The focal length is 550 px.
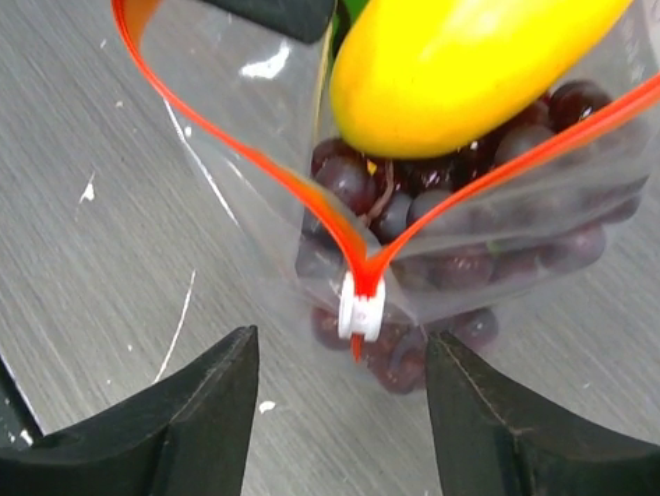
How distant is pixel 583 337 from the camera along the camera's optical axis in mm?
314

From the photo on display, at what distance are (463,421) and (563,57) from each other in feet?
0.35

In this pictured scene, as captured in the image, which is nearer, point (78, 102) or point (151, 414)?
point (151, 414)

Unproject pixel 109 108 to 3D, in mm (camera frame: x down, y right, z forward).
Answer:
(-99, -156, 398)

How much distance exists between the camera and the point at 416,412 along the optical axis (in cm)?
30.8

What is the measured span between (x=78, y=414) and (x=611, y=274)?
33.1 centimetres

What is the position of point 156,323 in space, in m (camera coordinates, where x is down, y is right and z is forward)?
(0.047, -0.107, 0.340)

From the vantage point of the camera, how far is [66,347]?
0.34 m

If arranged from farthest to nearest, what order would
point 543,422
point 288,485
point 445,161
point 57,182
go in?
point 57,182
point 288,485
point 445,161
point 543,422

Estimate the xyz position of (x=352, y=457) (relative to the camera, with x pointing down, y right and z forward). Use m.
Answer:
(0.118, 0.013, 0.303)

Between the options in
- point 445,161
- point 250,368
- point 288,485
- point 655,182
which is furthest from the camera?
point 655,182

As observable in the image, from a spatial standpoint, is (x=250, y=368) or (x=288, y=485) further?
(x=288, y=485)

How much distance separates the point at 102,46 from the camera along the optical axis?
0.42 m

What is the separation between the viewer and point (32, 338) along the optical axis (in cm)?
34.4

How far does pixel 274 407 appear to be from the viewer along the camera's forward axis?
1.038ft

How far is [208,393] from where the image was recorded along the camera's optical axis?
0.10 meters

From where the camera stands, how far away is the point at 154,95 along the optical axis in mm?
398

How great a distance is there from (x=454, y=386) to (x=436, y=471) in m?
0.22

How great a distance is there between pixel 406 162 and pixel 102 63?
32.6cm

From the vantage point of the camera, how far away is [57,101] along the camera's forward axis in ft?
1.32

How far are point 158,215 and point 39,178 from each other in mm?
93

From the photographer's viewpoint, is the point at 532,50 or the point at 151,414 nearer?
the point at 151,414

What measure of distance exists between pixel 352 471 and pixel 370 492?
0.049ft
